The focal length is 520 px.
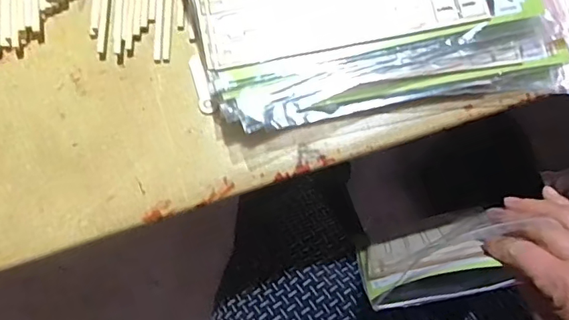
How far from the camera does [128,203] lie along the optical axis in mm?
367

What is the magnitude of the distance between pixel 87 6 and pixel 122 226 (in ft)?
0.549

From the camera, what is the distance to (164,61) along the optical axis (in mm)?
383

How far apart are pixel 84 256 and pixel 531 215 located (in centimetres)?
88.7

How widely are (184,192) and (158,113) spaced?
6.1 centimetres

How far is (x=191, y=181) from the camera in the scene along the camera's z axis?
0.367 metres

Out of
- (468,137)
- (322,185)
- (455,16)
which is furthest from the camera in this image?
(468,137)

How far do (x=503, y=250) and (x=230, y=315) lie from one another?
265 mm

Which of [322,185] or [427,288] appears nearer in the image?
[427,288]

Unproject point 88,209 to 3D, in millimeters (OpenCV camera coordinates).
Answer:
(-135, 33, 367)

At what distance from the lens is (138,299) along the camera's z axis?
1057mm

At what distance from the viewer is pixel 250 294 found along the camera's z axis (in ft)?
1.710

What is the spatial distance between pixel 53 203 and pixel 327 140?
195 millimetres

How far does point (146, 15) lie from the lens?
0.386 m

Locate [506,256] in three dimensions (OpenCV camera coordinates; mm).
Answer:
(160, 69, 375)

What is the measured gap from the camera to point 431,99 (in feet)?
1.169

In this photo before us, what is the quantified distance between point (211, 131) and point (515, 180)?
18.45 inches

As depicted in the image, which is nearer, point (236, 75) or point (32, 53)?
point (236, 75)

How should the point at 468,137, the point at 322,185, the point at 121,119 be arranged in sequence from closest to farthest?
the point at 121,119, the point at 322,185, the point at 468,137

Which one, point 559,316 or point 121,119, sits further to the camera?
point 121,119

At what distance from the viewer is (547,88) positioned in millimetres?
356

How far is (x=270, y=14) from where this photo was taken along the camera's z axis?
33.3 cm

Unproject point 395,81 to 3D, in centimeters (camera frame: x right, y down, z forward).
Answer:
(7.5, -5.3, 34.2)
